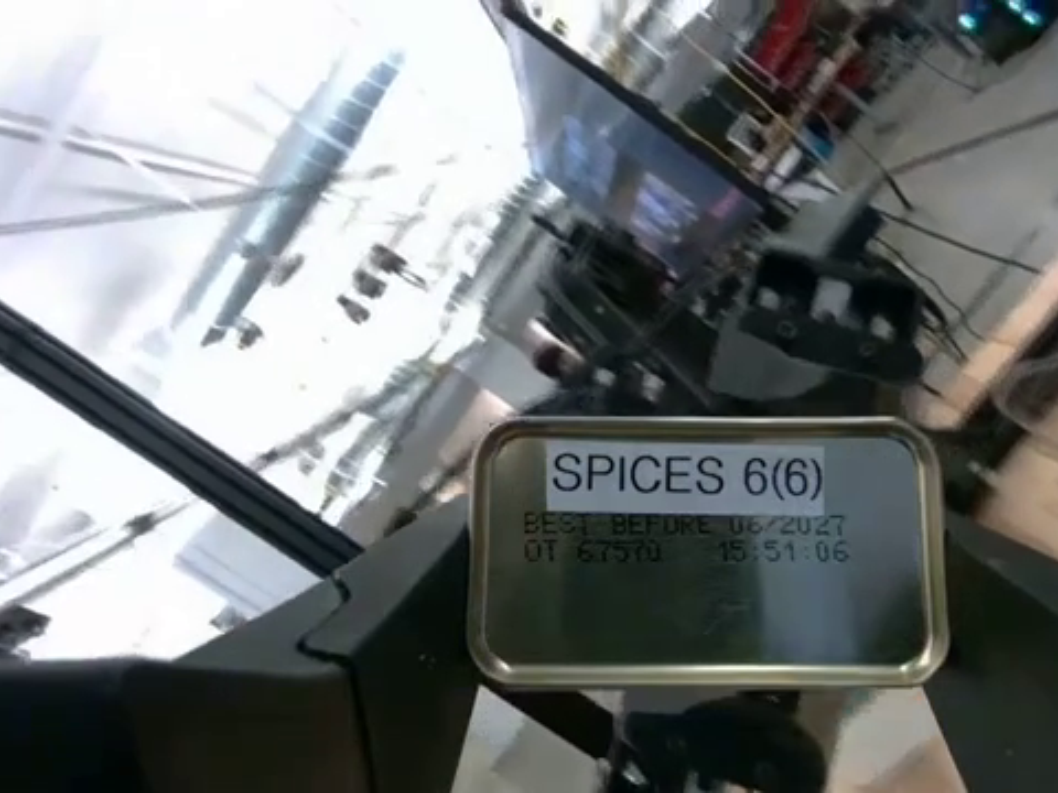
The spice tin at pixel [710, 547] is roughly 1.3 inches across.
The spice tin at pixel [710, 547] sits 3.4 inches from the camera.
